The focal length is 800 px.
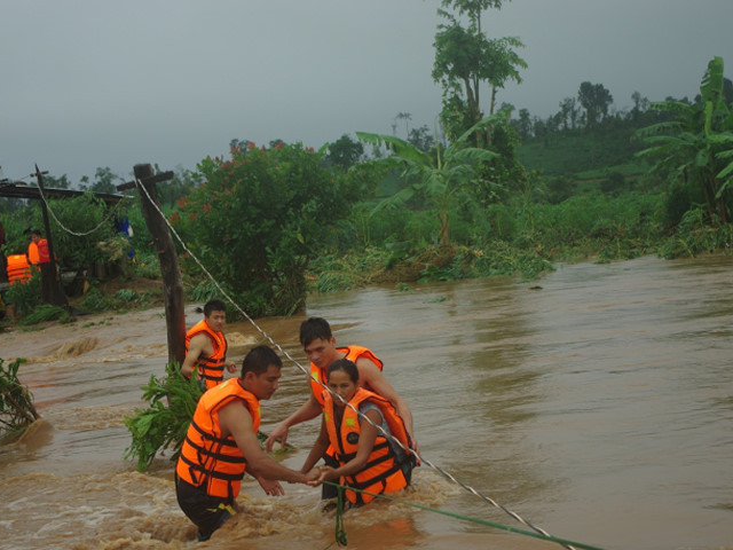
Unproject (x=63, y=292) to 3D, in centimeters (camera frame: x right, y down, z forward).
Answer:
(-761, 45, 2004)

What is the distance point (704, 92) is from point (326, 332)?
71.4 feet

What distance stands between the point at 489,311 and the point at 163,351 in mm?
5909

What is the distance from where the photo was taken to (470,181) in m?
24.2

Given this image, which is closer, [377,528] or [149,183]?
[377,528]

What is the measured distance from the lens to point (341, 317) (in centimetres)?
1571

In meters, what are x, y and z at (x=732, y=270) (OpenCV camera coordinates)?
(7.30, -0.08, 16.06)

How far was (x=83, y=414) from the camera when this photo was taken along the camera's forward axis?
936 cm

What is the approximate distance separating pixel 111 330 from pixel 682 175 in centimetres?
1736

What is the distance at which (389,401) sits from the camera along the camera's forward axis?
4760 millimetres

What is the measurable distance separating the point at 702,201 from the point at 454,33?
42.6 feet

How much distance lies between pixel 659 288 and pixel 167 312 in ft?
32.4

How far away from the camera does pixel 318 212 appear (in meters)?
15.7

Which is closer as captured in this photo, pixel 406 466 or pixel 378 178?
pixel 406 466

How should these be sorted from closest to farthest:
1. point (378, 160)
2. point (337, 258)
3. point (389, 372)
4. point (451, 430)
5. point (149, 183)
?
point (451, 430), point (149, 183), point (389, 372), point (378, 160), point (337, 258)

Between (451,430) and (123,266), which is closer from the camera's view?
(451,430)

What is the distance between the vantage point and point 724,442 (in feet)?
18.0

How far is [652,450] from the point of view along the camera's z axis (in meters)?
5.52

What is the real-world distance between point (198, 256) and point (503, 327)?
674cm

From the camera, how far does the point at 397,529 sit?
4635 millimetres

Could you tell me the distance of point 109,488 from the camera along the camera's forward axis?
6.31 m

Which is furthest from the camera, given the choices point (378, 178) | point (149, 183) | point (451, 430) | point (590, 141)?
point (590, 141)

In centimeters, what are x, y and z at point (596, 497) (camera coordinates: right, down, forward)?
(137, 133, 479)
